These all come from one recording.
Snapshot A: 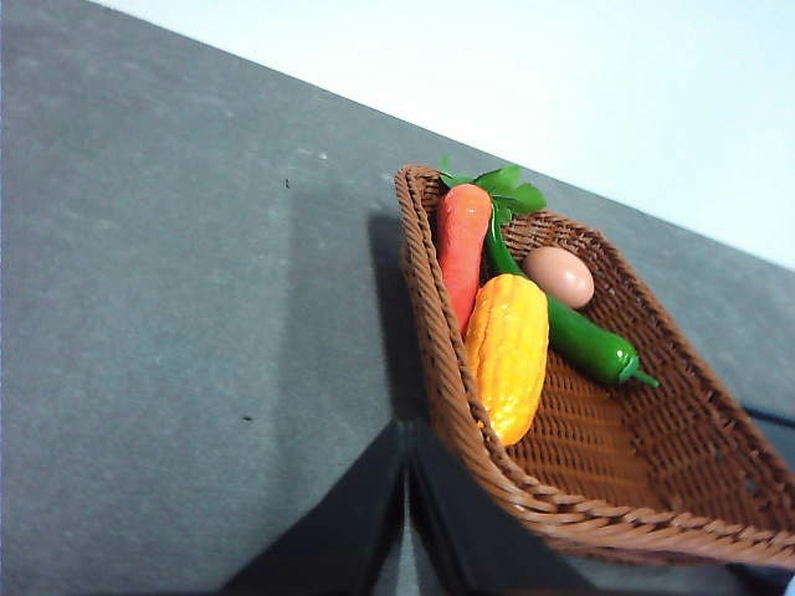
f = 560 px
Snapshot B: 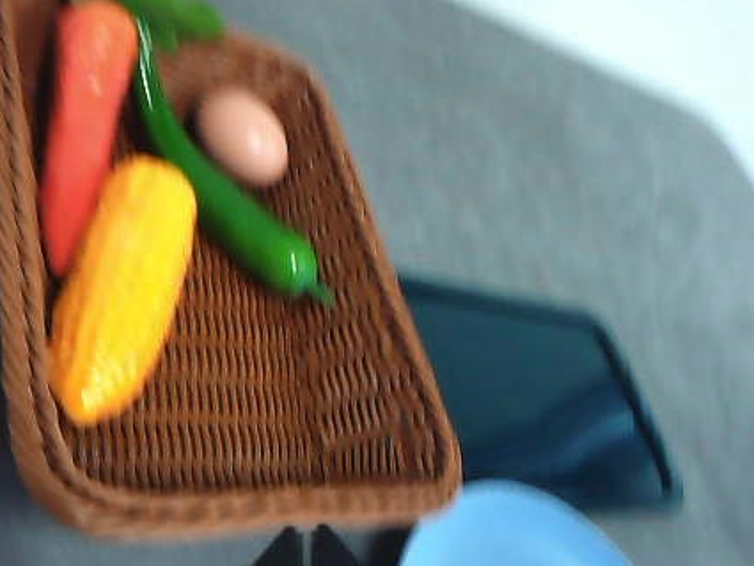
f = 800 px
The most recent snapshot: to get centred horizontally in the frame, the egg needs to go right.
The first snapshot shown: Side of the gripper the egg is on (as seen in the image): right
